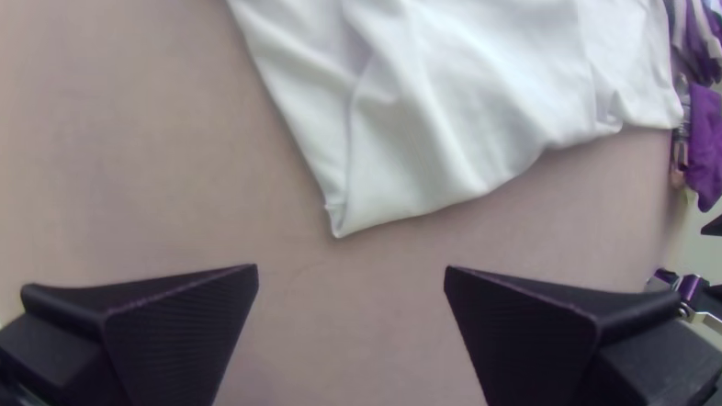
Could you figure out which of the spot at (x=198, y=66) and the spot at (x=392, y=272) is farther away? the spot at (x=392, y=272)
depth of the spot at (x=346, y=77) 15.8cm
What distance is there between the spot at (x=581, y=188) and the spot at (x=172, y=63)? 33.2cm
